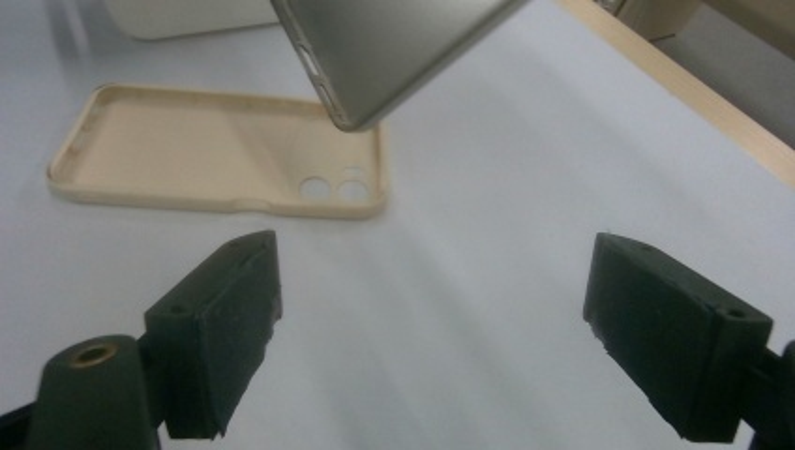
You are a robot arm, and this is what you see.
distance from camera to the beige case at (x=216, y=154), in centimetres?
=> About 22.4 cm
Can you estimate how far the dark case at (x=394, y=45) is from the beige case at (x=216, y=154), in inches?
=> About 5.0 in
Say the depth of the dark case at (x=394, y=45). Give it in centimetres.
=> About 14.7 cm
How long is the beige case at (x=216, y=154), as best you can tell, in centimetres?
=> About 16.5 cm
